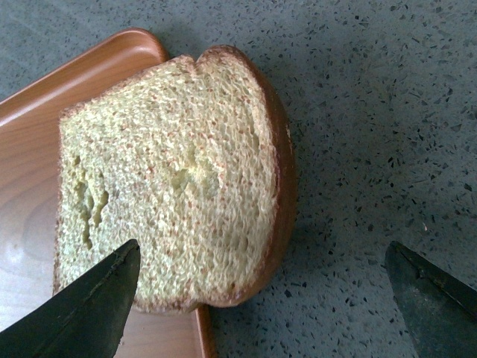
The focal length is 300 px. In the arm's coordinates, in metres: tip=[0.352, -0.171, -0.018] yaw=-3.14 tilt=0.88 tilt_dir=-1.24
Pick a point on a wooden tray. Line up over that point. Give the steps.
Wooden tray: pixel (28, 113)
Spot straight below the gripper: (261, 249)
Gap right in the image ≈ -0.198 m
Gap up in the image ≈ 0.106 m
Image right, in the arm's axes = (cos(yaw), sin(yaw)) = (cos(-3.14), sin(-3.14)) = (-1.000, -0.002)
Image up, in the arm's axes = (-sin(yaw), cos(yaw)) = (0.002, -1.000)
Move = gap right * image right + gap up * image up = -0.198 * (-1.000, -0.002) + 0.106 * (0.002, -1.000) = (0.198, -0.106) m
Goal = tip + move = (0.352, -0.171) + (0.198, -0.106) = (0.550, -0.277) m
Length of the move = sqrt(0.198^2 + (-0.106)^2) = 0.225 m
Lined up before moving (within 0.02 m)? 0.225 >= 0.02, so no
